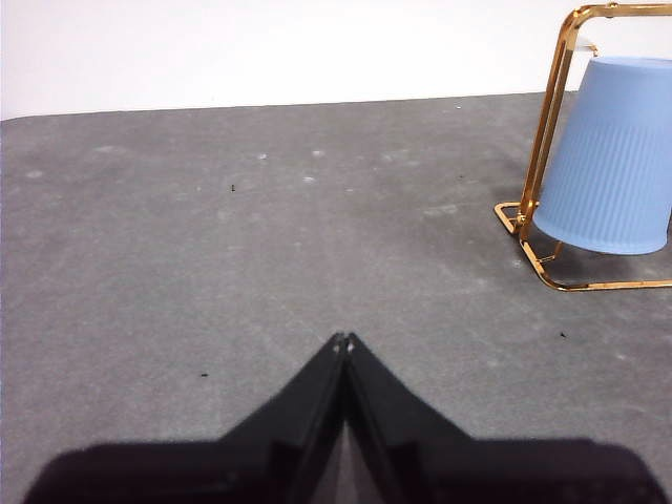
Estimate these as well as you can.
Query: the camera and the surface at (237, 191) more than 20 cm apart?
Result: Yes
